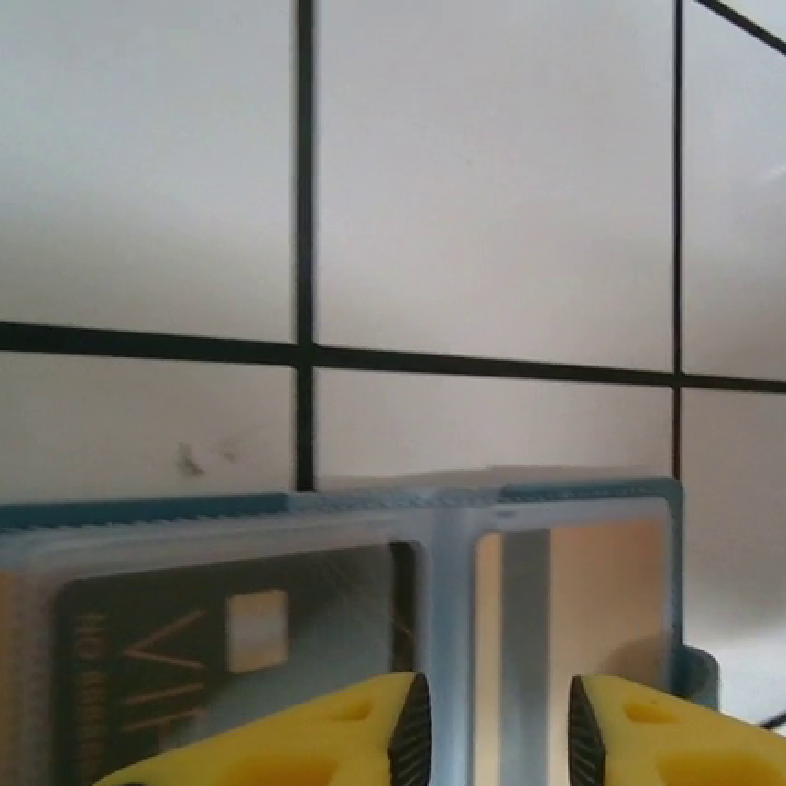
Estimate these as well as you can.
Looking at the image, how far left or right of the fingertips is the tan card at (612,587) in metres?
=> 0.026 m to the right
How far do I need to slide sideways to line up with the dark card at (218,642) in metres?
=> 0.042 m to the left
Please tell me the depth of the tan card at (612,587) as seen from the camera. Give it in metres.
=> 0.162 m
How far is the dark card at (218,642) from me, looking through this camera in metres?
=> 0.107 m
